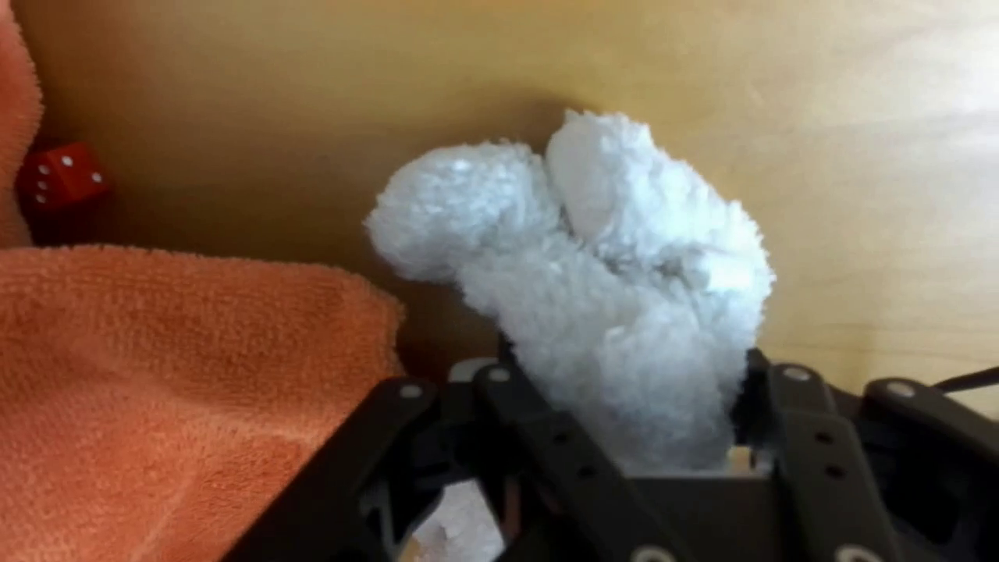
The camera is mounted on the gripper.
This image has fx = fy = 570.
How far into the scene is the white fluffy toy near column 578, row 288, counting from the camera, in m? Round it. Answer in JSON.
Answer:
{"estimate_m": 0.13}
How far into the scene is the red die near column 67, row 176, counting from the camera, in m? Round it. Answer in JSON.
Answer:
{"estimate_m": 0.17}
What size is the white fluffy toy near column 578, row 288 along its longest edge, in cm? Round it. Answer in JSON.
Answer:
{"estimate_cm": 9}
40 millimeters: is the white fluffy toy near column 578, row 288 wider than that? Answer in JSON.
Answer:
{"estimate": true}
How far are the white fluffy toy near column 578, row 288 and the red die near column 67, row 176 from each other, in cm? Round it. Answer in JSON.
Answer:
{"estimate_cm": 15}
